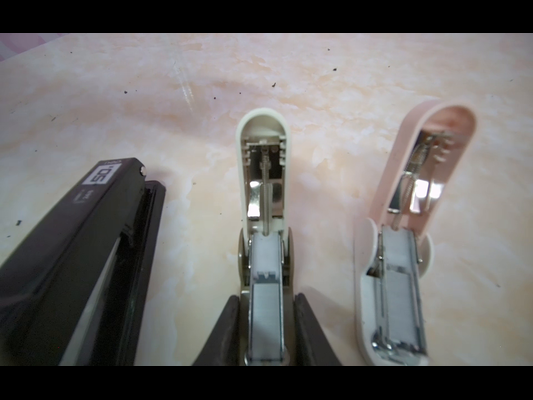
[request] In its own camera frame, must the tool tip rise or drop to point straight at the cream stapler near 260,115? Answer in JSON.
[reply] {"result": "up"}
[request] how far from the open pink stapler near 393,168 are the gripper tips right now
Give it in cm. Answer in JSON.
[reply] {"result_cm": 8.8}
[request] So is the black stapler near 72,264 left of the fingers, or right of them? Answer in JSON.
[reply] {"result": "left"}
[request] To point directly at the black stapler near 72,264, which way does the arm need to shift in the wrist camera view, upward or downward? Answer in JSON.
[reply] {"result": "up"}
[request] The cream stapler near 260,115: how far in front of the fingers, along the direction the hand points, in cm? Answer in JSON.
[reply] {"result_cm": 1.2}
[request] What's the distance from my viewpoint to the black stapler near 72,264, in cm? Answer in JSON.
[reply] {"result_cm": 7.1}
